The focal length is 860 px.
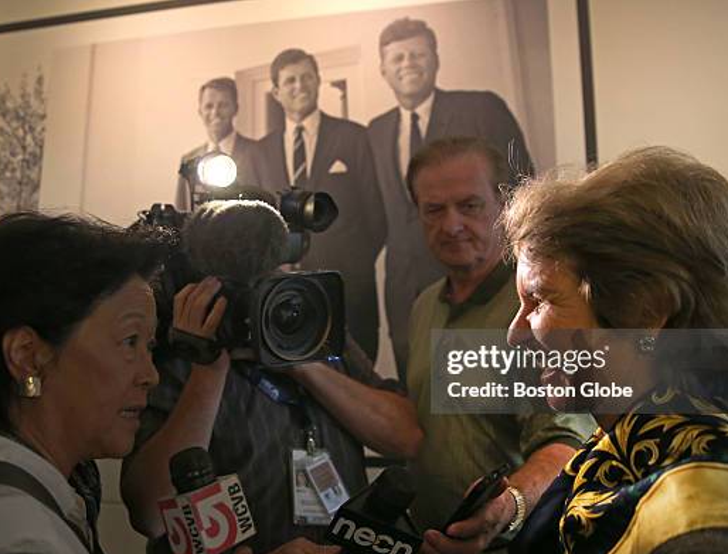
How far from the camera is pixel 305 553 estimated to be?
1233 mm

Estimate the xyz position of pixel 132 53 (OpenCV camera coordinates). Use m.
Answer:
(-0.46, -0.44, 1.69)

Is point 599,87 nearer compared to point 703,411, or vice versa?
point 703,411

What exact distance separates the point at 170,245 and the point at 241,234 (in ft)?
0.32

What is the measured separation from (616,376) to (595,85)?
0.66 meters

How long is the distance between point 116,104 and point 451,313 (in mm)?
785

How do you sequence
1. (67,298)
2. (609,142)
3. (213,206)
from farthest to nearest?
(609,142)
(213,206)
(67,298)

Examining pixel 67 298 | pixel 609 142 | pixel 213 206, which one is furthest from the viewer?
pixel 609 142

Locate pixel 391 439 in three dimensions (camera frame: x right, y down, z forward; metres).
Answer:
(0.04, 0.27, 1.41)

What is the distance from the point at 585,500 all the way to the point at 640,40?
2.89 ft

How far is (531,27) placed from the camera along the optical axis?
1650mm

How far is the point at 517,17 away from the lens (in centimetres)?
166

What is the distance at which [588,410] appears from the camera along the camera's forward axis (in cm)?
121

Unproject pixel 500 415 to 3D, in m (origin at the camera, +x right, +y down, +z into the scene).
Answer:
(0.21, 0.21, 1.32)

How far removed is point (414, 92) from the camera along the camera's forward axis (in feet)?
5.55

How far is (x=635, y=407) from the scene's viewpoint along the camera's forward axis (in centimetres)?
113

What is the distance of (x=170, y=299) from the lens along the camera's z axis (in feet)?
3.80

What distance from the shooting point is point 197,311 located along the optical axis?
1.18 meters

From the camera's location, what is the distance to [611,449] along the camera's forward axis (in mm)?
1132

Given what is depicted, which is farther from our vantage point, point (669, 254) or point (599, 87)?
point (599, 87)

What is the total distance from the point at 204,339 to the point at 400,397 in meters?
0.40

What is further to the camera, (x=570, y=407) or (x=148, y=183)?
(x=148, y=183)

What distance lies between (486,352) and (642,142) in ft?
1.67
